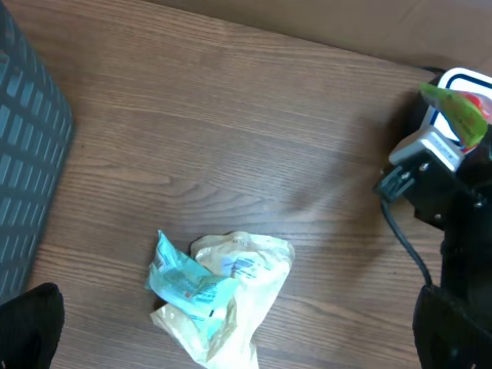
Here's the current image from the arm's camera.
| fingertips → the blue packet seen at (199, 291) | 29.1 cm. |
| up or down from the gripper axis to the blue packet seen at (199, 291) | Down. |
